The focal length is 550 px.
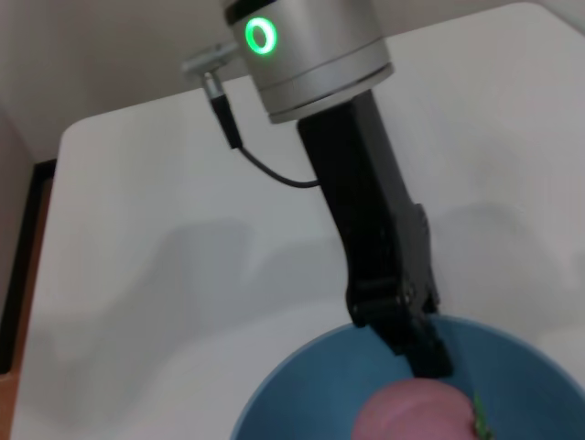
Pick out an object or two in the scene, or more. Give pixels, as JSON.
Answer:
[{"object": "bowl", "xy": [282, 402]}, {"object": "peach", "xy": [415, 412]}]

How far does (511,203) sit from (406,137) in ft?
0.423

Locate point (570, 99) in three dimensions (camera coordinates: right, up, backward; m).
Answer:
(0.279, 0.121, -0.558)

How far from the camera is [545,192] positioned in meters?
0.481

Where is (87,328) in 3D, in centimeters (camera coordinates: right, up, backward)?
(-17.2, -9.1, -47.1)

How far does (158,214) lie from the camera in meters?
0.552

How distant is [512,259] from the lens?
0.439 m

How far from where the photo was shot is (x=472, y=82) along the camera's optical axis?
60.5cm

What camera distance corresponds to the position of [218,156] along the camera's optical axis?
1.965ft

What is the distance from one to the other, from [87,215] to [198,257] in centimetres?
14.6

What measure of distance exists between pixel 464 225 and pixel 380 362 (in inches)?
6.61

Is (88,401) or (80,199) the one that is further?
(80,199)

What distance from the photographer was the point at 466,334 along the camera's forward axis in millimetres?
329

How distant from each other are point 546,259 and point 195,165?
35.3 cm

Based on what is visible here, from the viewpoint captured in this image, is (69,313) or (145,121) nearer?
(69,313)

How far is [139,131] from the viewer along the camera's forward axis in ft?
2.166

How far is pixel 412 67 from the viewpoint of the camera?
0.647m
